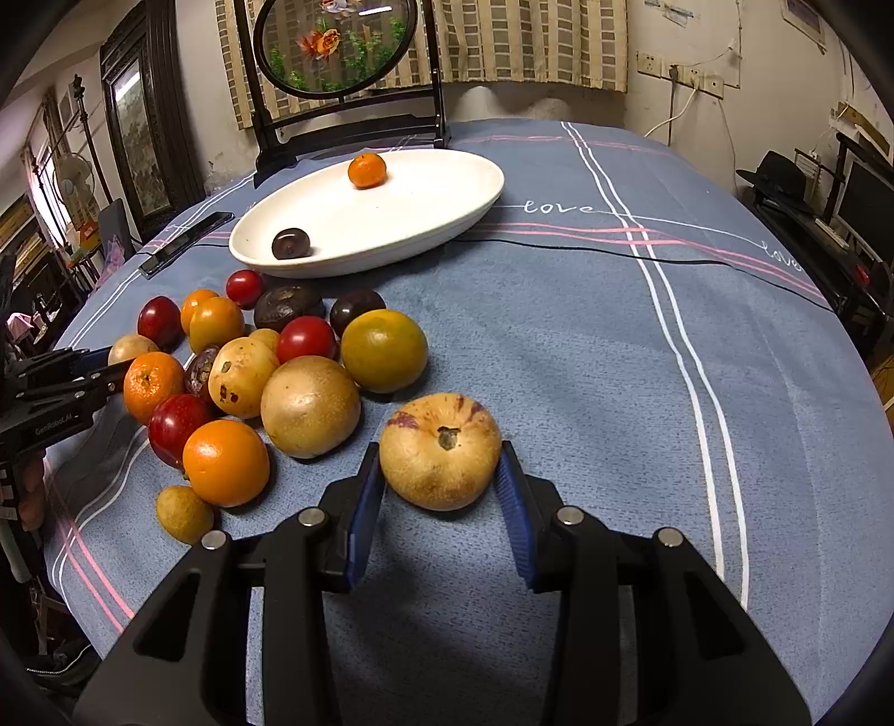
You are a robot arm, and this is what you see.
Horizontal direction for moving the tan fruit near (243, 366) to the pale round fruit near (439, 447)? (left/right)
right
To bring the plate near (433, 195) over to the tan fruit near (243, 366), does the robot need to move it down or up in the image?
down
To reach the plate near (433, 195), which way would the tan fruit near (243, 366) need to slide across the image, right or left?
right
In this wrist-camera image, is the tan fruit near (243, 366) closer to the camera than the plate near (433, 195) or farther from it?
closer
